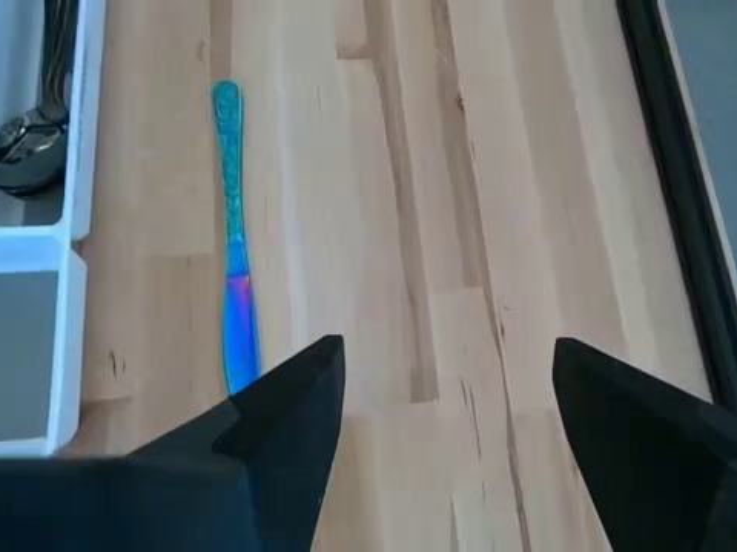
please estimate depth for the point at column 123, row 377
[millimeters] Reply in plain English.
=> The estimated depth of the point at column 123, row 377 from the camera is 300 mm.
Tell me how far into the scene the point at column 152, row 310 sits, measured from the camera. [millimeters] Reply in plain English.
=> Seen from the camera, the point at column 152, row 310 lies at a depth of 311 mm.
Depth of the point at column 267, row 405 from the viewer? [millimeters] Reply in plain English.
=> The z-distance from the camera to the point at column 267, row 405 is 73 mm.
